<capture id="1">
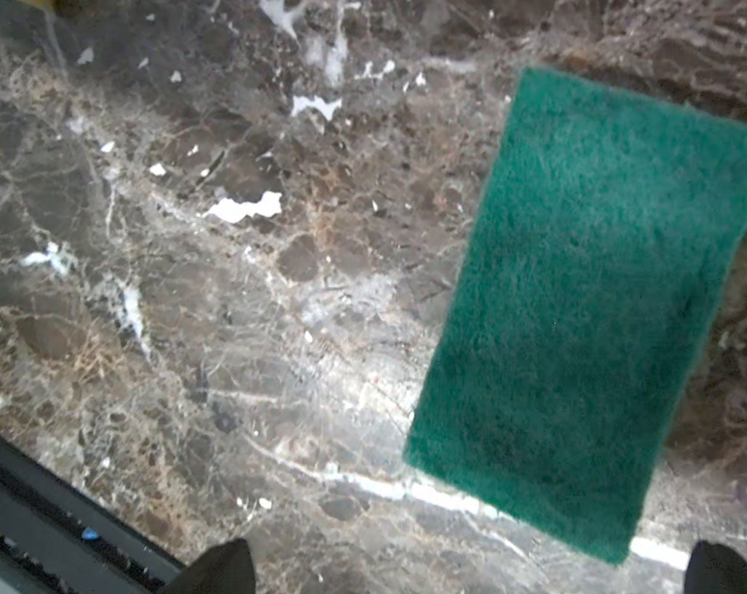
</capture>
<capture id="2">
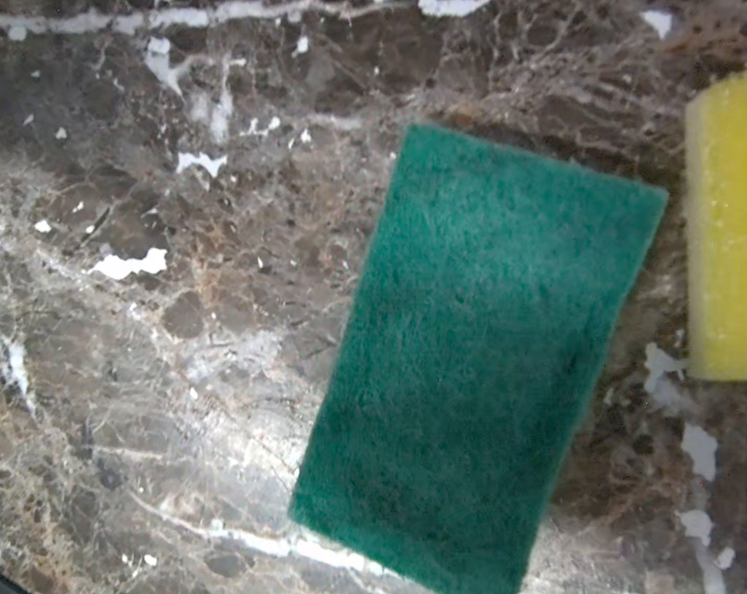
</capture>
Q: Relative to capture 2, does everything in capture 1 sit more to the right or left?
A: Right.
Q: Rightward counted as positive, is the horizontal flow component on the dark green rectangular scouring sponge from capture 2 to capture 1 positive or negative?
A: Positive.
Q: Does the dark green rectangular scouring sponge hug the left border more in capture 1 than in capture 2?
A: No.
